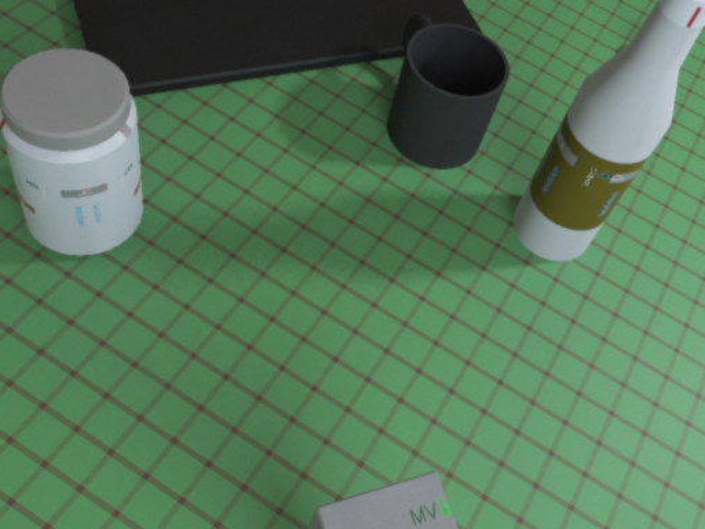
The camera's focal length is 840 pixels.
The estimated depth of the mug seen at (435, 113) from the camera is 23.2 inches.
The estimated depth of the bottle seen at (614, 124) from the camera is 19.3 inches.
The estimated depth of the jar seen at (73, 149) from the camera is 18.2 inches.
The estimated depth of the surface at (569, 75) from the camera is 28.3 inches.
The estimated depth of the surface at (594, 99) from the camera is 19.5 inches.
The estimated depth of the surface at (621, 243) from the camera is 24.7 inches.
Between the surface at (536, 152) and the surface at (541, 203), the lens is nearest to the surface at (541, 203).
